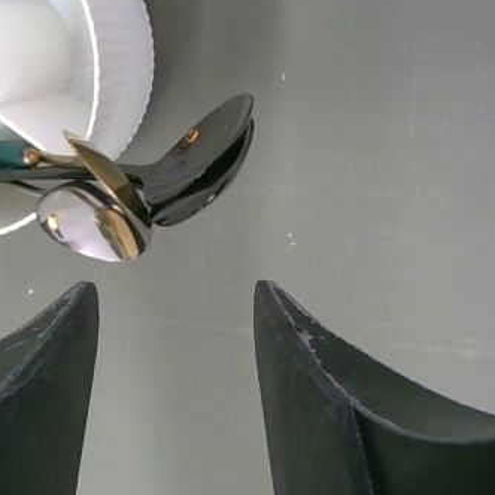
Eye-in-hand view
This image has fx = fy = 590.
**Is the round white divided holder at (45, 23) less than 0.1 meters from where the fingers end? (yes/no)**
No.

